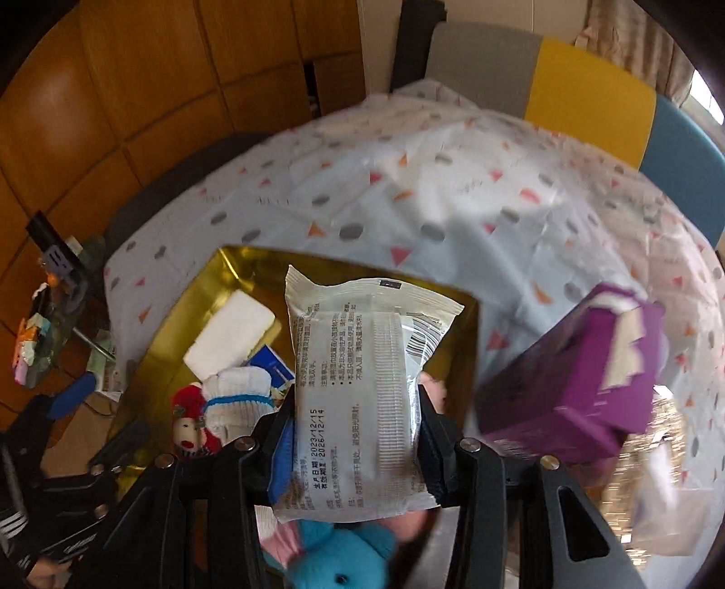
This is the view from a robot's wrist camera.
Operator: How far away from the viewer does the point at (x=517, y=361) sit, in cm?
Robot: Close to 23.4 centimeters.
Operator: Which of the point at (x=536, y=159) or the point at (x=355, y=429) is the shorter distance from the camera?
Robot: Closer: the point at (x=355, y=429)
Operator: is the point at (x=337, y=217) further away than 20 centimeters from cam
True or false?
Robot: True.
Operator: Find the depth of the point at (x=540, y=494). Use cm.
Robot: Maybe 5.2 centimeters.
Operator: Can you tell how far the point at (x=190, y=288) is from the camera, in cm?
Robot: Estimated at 25.5 centimeters.
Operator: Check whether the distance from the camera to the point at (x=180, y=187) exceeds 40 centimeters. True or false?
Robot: True.
